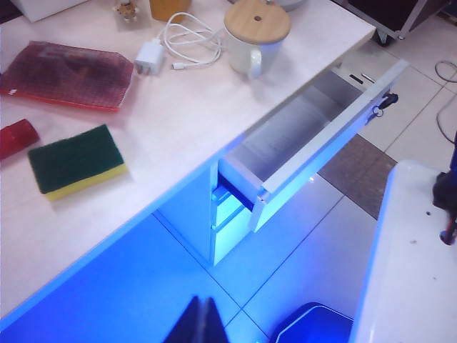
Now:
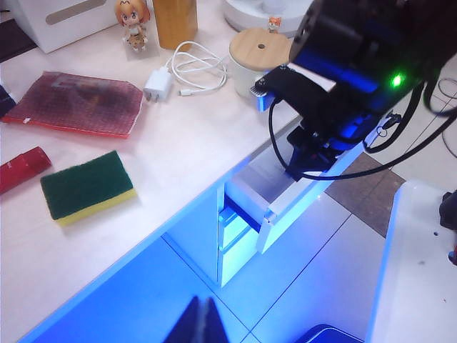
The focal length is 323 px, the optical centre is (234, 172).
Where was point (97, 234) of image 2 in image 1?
[87, 209]
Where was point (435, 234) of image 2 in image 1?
[428, 213]
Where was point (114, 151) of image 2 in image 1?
[104, 125]
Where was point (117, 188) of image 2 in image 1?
[107, 163]
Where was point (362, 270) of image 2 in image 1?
[352, 250]
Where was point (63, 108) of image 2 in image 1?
[51, 79]
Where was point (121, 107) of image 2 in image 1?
[110, 79]
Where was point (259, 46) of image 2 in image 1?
[255, 18]
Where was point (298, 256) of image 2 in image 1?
[290, 236]
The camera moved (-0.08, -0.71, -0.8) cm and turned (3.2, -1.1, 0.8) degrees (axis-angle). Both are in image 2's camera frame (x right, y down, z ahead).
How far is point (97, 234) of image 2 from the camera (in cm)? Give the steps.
Same point in image 1: (87, 209)
Lens distortion: small
Corrected for the turn = (87, 209) rotated by (-3.2, 1.1, -0.8) degrees = (94, 229)
Disparity in y = 229 − 234 = -5 px, too small to triangulate
Estimated depth ≈ 42.1 cm
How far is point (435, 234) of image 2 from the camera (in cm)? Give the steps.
Same point in image 1: (428, 213)
Lens distortion: small
Corrected for the turn = (428, 213) rotated by (-3.2, 1.1, -0.8) degrees = (439, 229)
Disparity in y = 229 − 234 = -5 px, too small to triangulate
Estimated depth ≈ 46.3 cm
